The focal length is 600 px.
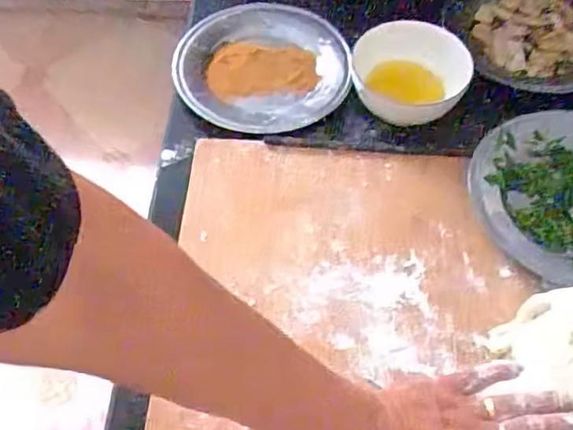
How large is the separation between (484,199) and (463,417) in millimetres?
244

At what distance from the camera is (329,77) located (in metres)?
0.719

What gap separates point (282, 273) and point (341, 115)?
217 mm

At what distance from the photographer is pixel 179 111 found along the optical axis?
2.205ft

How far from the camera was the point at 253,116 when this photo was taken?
2.226 ft

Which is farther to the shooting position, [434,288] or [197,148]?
[197,148]

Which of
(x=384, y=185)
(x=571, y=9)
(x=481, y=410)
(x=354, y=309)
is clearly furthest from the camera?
(x=571, y=9)

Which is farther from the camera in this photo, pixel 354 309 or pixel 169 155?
pixel 169 155

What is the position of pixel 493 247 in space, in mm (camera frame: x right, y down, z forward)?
(194, 31, 558)

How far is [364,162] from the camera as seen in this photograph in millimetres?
624

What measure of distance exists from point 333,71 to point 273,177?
0.193 meters

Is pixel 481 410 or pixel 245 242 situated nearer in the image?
pixel 481 410

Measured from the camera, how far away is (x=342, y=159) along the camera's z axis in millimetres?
629

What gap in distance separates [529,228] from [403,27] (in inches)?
10.39

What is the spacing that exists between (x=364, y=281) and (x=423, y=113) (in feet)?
0.670

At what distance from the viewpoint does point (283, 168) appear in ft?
2.023

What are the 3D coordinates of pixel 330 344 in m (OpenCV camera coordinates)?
(0.037, 0.110, 0.504)

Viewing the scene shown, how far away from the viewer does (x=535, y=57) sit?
715 millimetres

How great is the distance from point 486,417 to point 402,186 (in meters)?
0.255

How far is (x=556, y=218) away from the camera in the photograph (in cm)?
58.3

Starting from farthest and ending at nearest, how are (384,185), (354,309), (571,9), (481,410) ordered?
1. (571,9)
2. (384,185)
3. (354,309)
4. (481,410)

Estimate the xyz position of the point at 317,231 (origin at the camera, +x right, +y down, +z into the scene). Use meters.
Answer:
(0.030, 0.016, 0.577)

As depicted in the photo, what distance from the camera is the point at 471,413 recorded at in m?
0.421
